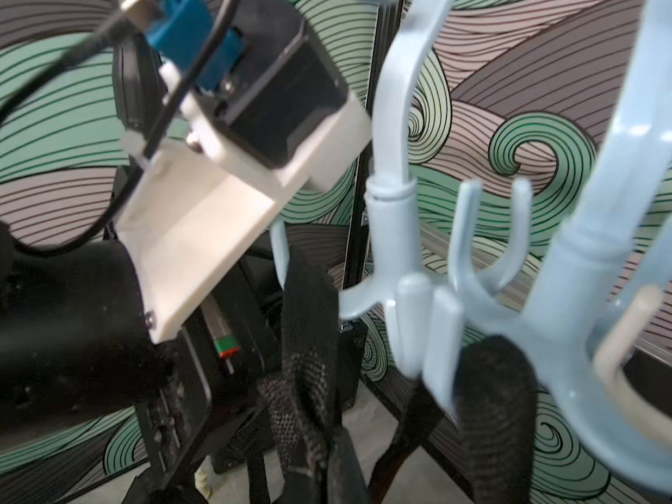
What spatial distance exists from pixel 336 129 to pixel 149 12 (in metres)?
0.052

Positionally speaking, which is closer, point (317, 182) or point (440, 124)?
point (317, 182)

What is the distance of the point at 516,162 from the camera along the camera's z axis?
1.765ft

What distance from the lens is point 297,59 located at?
0.082 metres

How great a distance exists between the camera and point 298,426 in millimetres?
87

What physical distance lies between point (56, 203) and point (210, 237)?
483mm

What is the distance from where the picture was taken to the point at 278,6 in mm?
82

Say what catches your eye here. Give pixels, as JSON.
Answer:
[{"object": "blue hook prong", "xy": [280, 250]}]

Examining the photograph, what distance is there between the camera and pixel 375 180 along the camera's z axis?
0.371ft

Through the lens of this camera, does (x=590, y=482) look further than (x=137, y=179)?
Yes

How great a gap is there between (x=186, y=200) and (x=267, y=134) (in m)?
0.036

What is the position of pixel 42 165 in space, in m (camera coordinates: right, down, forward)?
(-0.366, -0.100, 0.432)

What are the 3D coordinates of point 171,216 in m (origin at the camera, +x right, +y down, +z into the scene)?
(-0.051, -0.011, 0.111)

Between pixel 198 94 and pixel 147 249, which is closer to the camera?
pixel 198 94

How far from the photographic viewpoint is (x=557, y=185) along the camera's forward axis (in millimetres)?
506

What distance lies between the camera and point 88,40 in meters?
0.075

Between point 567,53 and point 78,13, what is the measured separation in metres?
0.592

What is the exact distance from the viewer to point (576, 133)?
47.8 centimetres
